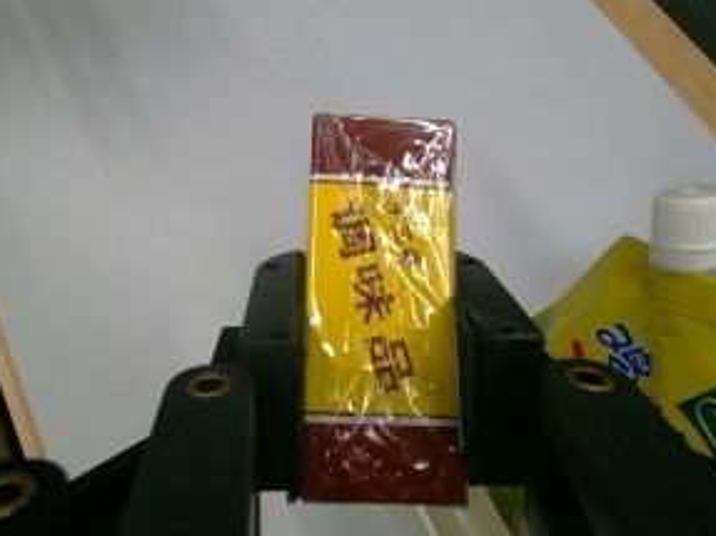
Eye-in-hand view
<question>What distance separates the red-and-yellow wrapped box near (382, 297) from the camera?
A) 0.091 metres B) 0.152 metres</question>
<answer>A</answer>
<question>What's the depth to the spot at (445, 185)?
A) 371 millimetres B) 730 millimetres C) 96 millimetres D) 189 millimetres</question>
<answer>C</answer>
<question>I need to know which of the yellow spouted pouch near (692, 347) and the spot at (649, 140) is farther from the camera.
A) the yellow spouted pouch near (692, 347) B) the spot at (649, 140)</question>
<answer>B</answer>
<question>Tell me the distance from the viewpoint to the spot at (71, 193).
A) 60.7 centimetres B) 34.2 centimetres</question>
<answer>B</answer>
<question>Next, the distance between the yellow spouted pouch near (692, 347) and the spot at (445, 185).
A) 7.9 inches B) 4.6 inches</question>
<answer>B</answer>
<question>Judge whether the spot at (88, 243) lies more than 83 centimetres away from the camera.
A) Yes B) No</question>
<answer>B</answer>
